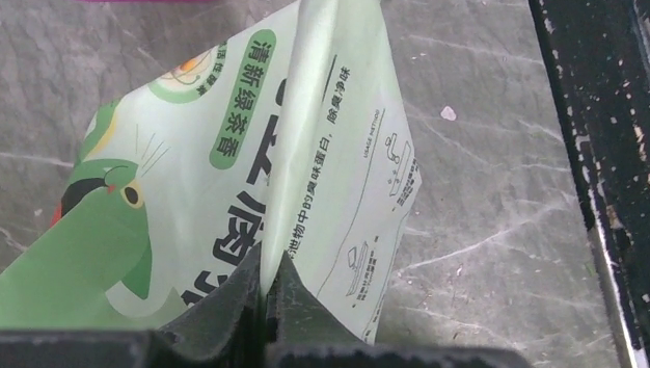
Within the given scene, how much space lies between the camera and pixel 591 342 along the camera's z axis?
298 millimetres

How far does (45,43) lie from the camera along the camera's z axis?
0.285 m

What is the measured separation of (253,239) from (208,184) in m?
0.028

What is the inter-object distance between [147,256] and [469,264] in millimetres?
212

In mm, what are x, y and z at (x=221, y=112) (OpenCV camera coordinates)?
(-39, -27, 167)

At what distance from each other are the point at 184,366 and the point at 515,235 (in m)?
0.296

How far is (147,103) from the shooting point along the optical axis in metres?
0.174

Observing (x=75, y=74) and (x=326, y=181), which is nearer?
(x=326, y=181)

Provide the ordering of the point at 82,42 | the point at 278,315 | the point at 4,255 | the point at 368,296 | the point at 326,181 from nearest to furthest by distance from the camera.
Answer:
the point at 278,315 < the point at 326,181 < the point at 368,296 < the point at 4,255 < the point at 82,42

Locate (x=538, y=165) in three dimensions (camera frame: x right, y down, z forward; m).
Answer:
(0.141, -0.012, 0.309)

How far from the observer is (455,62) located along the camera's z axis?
312mm

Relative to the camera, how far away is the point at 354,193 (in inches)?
6.78

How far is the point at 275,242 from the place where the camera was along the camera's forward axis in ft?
0.395

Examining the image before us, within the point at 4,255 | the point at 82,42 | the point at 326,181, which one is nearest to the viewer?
the point at 326,181

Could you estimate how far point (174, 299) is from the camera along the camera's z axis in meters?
0.151

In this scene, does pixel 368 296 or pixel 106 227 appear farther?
pixel 368 296

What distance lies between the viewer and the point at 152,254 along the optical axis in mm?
157

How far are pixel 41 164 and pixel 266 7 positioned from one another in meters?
0.180

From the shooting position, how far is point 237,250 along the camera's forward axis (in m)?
0.154

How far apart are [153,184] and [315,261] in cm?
6.8

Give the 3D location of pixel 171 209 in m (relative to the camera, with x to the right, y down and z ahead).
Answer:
(-0.057, 0.009, 0.162)

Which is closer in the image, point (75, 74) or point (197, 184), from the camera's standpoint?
point (197, 184)

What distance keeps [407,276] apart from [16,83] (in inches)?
11.21
